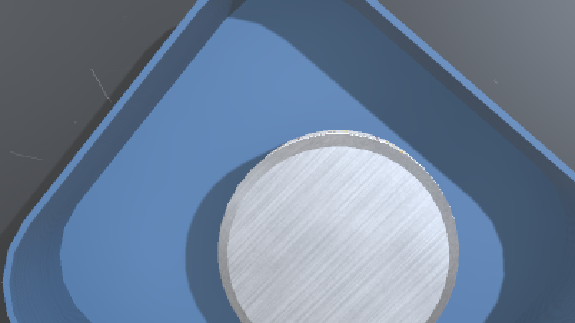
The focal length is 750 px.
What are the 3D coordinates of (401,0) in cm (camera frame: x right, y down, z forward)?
(4.3, -6.1, 28.7)

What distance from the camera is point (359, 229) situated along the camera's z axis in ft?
0.846

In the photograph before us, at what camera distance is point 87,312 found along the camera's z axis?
30.5 cm

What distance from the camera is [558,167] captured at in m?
0.242

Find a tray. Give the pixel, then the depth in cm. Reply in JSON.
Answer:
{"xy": [172, 177], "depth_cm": 29.7}

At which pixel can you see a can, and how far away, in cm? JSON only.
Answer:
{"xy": [338, 250], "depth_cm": 25.9}

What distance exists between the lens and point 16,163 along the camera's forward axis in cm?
30.4

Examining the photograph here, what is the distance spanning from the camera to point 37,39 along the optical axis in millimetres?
299

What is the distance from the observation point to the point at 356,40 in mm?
287

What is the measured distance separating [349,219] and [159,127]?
0.087m

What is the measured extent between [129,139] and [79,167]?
4.1 cm

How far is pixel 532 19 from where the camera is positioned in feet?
0.932

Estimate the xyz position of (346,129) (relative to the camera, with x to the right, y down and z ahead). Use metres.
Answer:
(0.023, -0.012, 0.290)

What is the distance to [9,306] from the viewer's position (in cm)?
25.9
